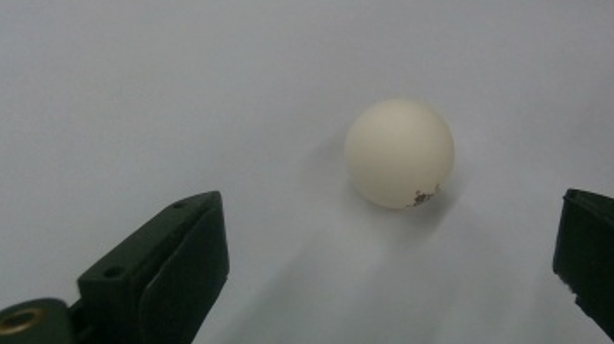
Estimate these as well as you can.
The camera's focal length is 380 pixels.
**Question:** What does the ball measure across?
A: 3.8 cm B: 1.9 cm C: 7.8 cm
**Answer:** A

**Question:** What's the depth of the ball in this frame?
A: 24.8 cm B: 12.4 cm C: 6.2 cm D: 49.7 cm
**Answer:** B

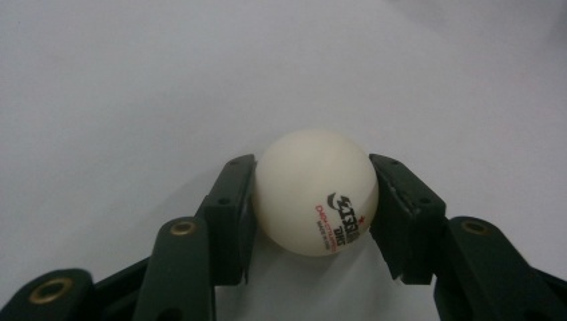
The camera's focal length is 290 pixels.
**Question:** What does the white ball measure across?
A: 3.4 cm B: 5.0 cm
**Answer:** A

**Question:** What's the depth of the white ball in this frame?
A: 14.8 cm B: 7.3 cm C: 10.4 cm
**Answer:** B

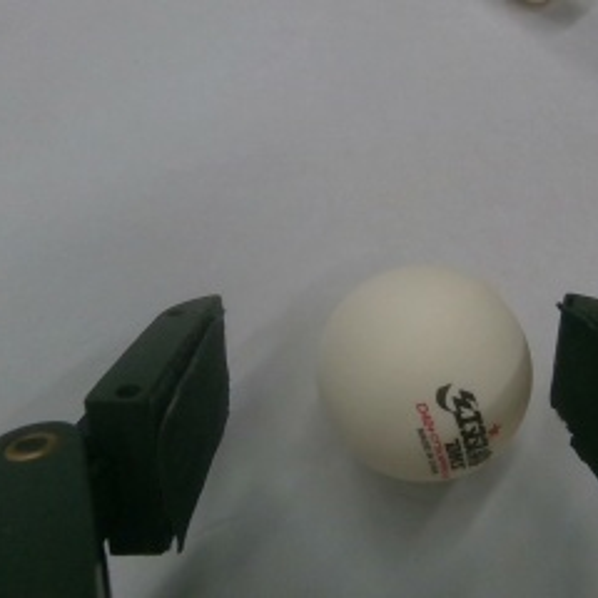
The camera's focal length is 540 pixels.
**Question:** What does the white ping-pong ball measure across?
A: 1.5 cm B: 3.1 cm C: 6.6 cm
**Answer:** B

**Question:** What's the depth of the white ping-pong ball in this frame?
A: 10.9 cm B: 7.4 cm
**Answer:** B

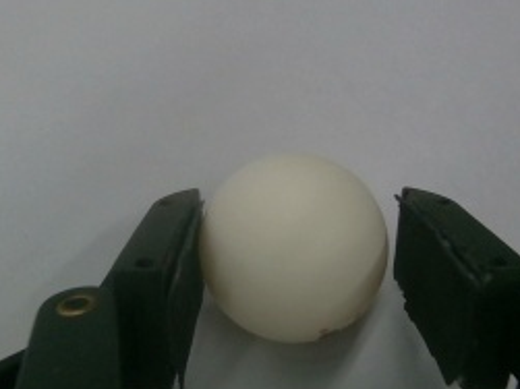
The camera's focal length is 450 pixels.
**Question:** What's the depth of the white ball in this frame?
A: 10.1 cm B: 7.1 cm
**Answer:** B

